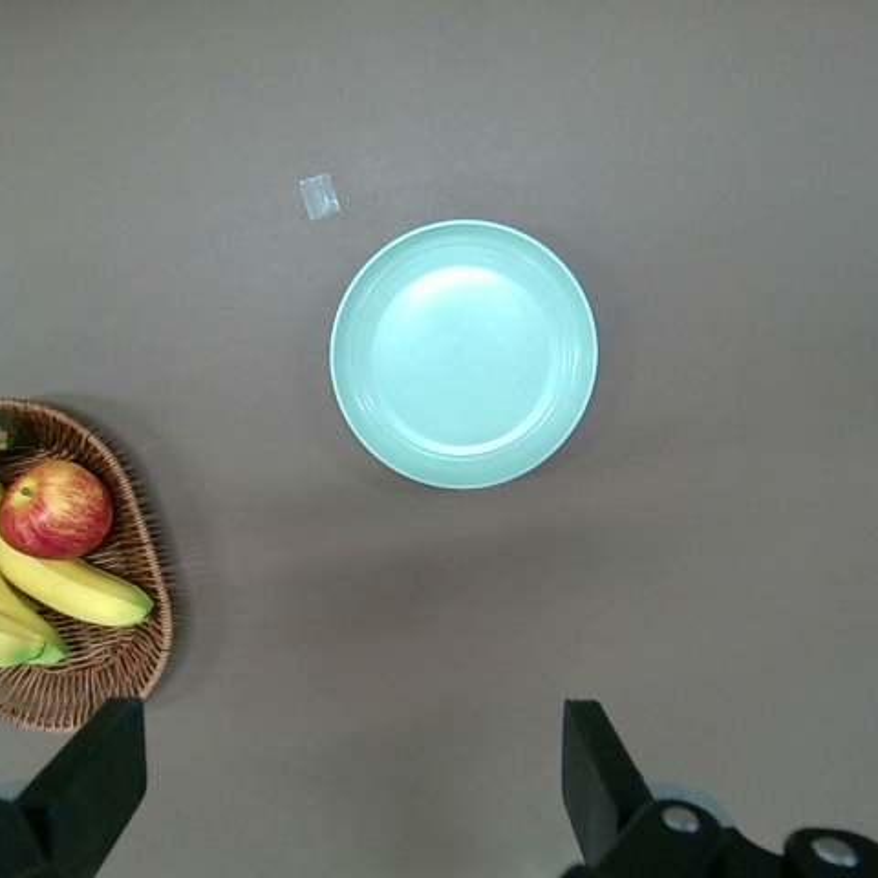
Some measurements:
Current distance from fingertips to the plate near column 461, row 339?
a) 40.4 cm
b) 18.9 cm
a) 40.4 cm

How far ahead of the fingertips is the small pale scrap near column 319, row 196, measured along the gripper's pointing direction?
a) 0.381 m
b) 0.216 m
a) 0.381 m

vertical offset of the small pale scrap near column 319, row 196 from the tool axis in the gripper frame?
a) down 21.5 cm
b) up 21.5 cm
b) up 21.5 cm

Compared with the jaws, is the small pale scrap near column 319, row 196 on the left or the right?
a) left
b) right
a) left

